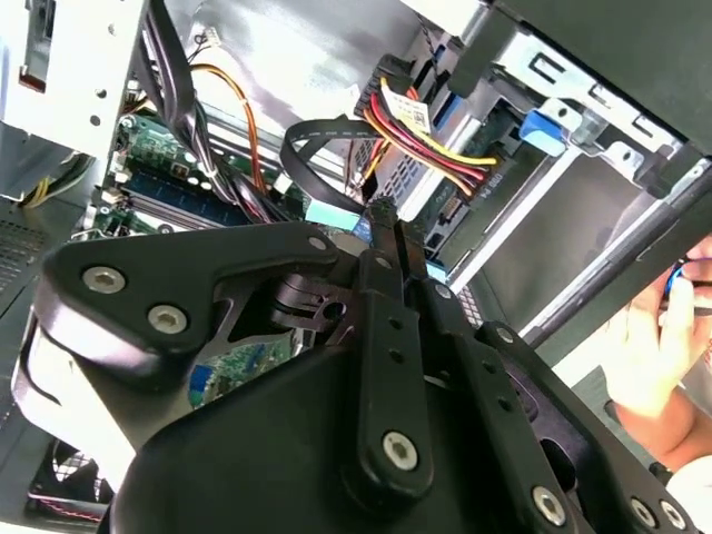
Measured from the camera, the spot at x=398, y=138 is 16.9 cm away.
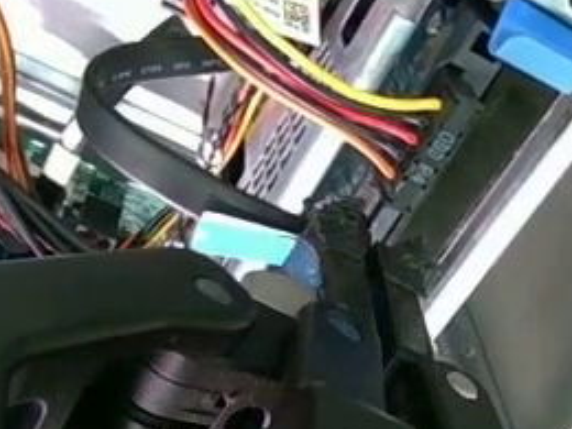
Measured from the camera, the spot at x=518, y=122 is 16.7 cm away.
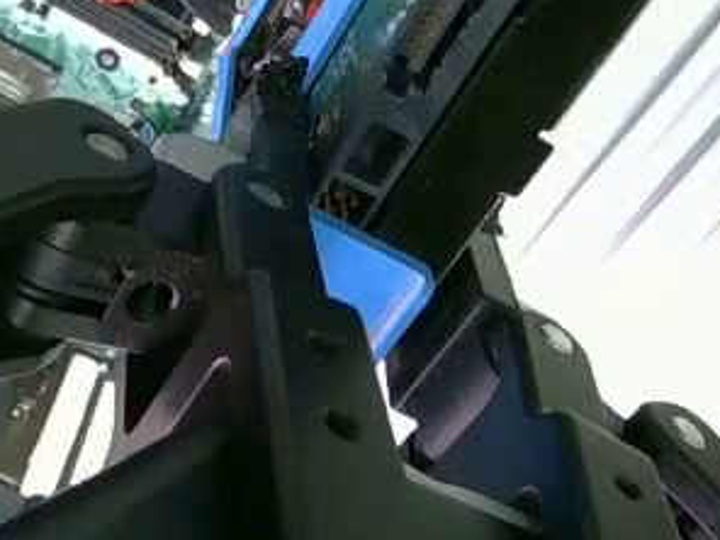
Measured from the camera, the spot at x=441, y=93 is 12.3 cm away.
